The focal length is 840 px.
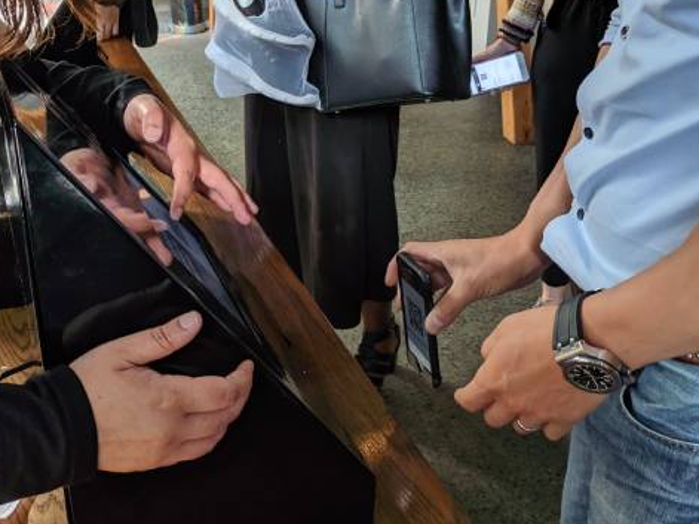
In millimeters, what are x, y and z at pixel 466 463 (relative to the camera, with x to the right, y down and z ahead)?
(268, 461, 1944)

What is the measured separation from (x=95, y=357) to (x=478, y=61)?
1.54 metres

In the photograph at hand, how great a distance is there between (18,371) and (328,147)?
33.0 inches

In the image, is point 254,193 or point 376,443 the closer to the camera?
point 376,443

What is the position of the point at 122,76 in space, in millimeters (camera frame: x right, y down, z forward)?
(-330, -270, 1221)

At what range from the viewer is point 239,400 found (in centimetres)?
70

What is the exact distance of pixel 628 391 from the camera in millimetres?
721

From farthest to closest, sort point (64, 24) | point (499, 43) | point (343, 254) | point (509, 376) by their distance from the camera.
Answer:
point (499, 43) > point (343, 254) > point (64, 24) > point (509, 376)

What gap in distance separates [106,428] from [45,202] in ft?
0.69

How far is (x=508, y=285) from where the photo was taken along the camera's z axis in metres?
0.94

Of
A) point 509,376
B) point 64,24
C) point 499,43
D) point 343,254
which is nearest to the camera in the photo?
point 509,376

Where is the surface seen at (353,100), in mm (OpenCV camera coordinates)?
(9, -318, 1650)

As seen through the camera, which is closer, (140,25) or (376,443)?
(376,443)

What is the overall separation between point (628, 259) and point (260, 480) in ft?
1.23

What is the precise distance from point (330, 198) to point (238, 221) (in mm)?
593

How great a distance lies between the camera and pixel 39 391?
2.07 feet

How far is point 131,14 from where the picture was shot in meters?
2.58

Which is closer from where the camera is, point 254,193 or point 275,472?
point 275,472

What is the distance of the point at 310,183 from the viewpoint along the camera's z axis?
1.81 m

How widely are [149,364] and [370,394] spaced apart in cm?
44

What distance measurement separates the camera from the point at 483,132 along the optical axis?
12.5 ft

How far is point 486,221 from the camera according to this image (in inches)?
118

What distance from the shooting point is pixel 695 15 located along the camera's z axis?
22.8 inches
